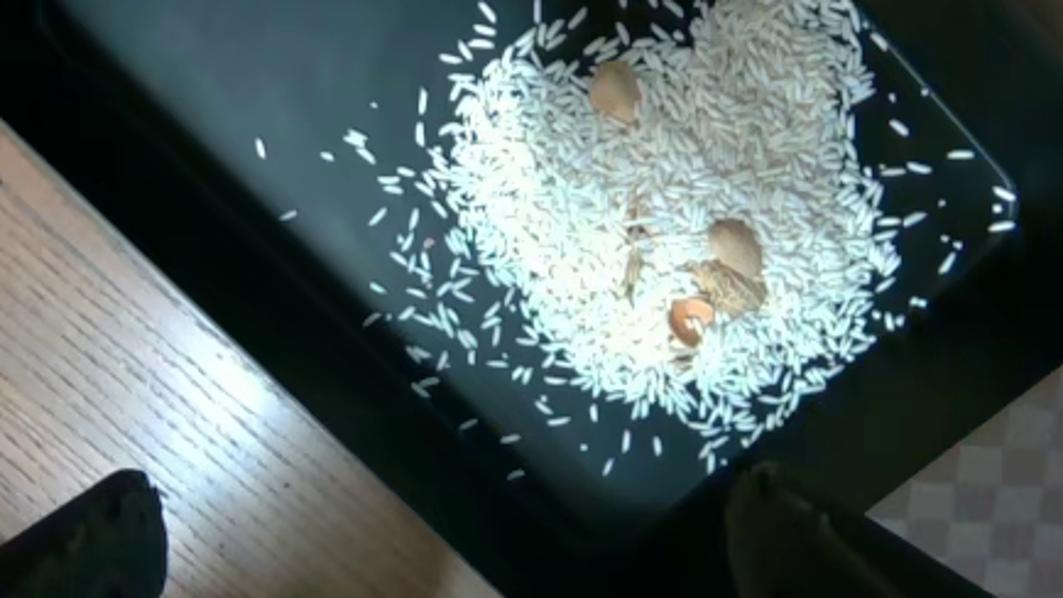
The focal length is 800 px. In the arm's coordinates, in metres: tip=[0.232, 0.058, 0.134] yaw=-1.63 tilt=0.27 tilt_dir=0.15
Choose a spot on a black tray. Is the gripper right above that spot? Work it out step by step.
Black tray: at (184, 15)
Spot straight below the gripper: (463, 254)
Offset right in the image ≈ -0.082 m
Offset up in the image ≈ 0.067 m
Image right, in the arm's axes = (cos(yaw), sin(yaw)) = (cos(-1.63), sin(-1.63)) = (-0.059, -0.998)
Image up, in the arm's axes = (-sin(yaw), cos(yaw)) = (0.998, -0.059)
Move = offset right * image right + offset up * image up = -0.082 * (-0.059, -0.998) + 0.067 * (0.998, -0.059) = (0.072, 0.078) m
New position = tip + move = (0.232, 0.058) + (0.072, 0.078) = (0.304, 0.136) m
Distance to move = sqrt(0.072^2 + 0.078^2) = 0.106 m
Lined up (within 0.02 m)? 0.106 >= 0.02, so no
